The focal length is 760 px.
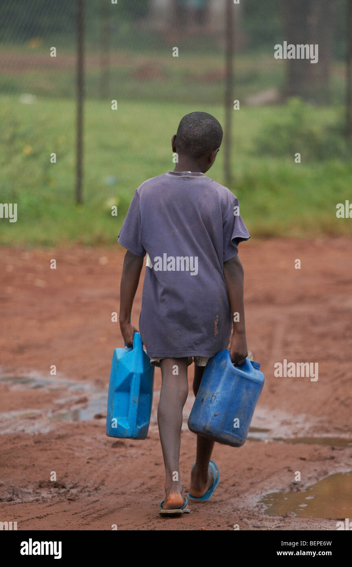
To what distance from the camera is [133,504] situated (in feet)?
11.0

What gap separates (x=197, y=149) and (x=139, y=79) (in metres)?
10.8

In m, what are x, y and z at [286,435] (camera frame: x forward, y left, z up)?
(4.34, -0.63, -0.87)

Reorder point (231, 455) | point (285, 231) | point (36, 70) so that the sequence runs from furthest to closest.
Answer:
1. point (36, 70)
2. point (285, 231)
3. point (231, 455)

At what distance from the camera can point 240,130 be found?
1562 centimetres

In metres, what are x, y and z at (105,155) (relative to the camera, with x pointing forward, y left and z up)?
(13.55, 1.26, 2.28)

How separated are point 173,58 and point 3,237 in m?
5.00

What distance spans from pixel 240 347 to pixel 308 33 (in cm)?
1339

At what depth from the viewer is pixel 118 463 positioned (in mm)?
3916

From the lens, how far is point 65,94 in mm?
13812

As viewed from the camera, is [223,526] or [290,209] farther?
[290,209]

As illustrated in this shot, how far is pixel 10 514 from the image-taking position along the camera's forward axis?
313cm

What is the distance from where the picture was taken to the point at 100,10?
584 inches

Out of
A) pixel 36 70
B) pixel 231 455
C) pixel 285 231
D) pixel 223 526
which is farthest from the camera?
pixel 36 70

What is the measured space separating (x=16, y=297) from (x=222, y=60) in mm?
8827

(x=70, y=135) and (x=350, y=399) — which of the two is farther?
(x=70, y=135)

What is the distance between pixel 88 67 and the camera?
1528cm

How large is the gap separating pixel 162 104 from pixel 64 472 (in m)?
10.4

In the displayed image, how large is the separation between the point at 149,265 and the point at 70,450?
1.34 metres

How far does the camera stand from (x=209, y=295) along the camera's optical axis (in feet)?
10.4

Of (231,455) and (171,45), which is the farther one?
(171,45)

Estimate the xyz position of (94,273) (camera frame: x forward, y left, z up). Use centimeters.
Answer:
(802, 86, 11)

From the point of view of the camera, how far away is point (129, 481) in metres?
3.69
